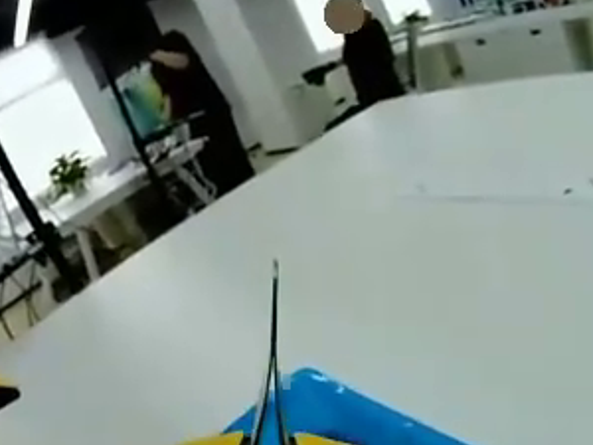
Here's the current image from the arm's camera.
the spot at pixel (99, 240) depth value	299.3 cm
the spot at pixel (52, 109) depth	367.6 cm
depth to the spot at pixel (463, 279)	33.0 cm
